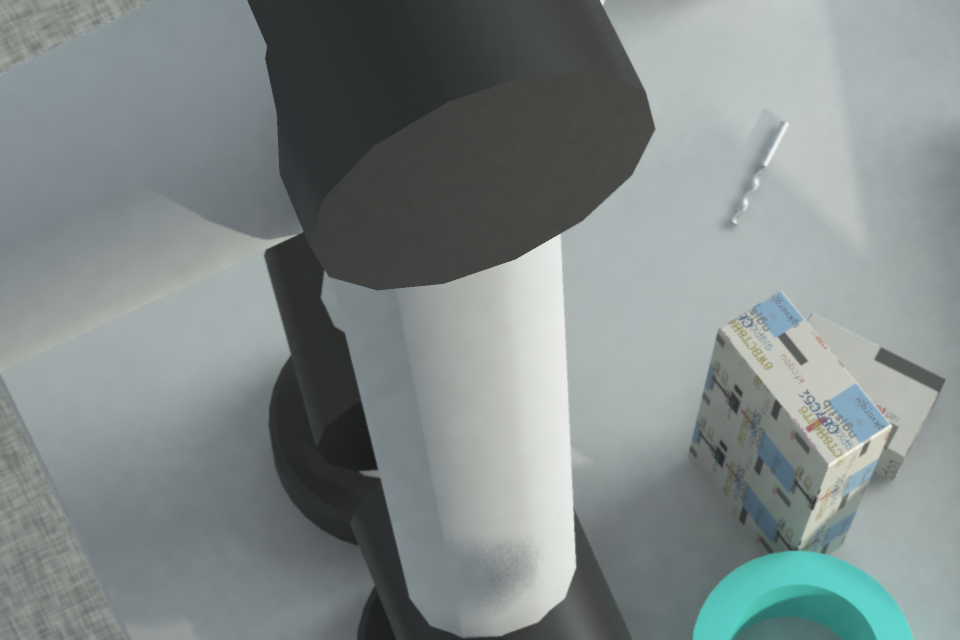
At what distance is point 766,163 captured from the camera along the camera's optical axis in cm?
136.8

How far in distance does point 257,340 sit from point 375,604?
0.600ft

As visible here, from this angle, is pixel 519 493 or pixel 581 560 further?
pixel 581 560

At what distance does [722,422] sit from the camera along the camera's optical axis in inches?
47.81

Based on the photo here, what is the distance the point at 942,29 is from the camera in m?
1.418

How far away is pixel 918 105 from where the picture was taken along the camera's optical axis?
1.394m

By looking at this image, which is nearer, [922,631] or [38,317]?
[38,317]

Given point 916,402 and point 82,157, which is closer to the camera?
point 82,157

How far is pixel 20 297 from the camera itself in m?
0.675

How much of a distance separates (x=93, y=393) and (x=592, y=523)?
28.0 centimetres

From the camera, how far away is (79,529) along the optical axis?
1.267 metres

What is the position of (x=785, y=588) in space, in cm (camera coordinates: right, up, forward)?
(15.4, -13.6, 121.2)

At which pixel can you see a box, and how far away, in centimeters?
[785,432], 114.6 centimeters

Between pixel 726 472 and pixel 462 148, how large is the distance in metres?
0.637

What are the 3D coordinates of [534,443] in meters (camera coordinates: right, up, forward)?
(0.020, -0.046, 0.894)

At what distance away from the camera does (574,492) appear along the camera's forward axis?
4.203 ft

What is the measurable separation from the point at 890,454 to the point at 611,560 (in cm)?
15.7

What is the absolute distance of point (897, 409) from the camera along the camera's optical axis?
1.270m
